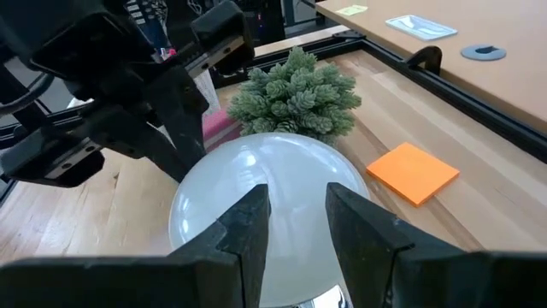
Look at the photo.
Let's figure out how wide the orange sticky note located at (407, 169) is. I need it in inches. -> Just about 3 inches.
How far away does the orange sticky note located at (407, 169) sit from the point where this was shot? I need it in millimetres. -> About 339 millimetres from the camera.
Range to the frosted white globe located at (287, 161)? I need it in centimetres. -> The depth is 15 centimetres.
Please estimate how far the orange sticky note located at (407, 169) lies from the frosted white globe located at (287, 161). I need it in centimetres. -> Somewhere around 25 centimetres.
